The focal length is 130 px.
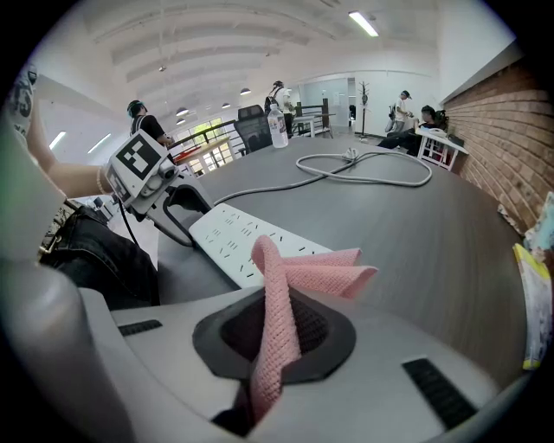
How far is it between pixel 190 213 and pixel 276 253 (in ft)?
1.001

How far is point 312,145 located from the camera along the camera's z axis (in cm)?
53.5

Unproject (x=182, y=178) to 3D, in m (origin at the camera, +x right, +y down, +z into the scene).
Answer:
(-0.182, -0.078, 0.208)

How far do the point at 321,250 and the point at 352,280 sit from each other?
1.80 inches

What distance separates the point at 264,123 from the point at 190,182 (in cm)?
184.7

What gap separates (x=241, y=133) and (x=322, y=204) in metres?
1.795

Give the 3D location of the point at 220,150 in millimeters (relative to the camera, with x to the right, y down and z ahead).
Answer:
(-1452, -1711, 2863)

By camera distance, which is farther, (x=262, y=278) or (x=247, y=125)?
(x=247, y=125)

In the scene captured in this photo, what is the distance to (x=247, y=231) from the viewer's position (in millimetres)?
174

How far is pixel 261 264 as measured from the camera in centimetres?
12.4

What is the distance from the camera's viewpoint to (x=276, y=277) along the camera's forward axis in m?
0.093

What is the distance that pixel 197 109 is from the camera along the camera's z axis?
11.008 ft

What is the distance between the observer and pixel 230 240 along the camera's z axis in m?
0.167

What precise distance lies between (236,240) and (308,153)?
0.438 meters

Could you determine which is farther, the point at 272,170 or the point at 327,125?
the point at 327,125

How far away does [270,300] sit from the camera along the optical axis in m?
0.078

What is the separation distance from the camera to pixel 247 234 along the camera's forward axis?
171mm

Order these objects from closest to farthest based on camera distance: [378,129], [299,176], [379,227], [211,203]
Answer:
[379,227]
[211,203]
[299,176]
[378,129]

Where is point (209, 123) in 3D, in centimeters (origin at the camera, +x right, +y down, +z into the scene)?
(-249.6, -350.2, 376.8)

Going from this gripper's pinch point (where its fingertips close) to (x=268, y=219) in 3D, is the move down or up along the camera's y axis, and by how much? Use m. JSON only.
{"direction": "up", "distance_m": 0.054}

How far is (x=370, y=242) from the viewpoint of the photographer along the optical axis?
0.512ft

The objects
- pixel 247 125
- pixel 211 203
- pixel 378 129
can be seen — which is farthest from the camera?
pixel 378 129

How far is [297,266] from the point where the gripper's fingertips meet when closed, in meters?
0.032

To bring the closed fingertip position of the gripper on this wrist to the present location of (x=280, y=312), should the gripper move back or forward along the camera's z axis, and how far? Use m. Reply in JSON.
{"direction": "back", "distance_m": 0.036}

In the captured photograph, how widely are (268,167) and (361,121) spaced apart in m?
5.322

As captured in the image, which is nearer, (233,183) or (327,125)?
(233,183)

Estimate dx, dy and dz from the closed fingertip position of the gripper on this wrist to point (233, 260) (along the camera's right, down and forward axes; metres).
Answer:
(-0.046, -0.005, 0.037)
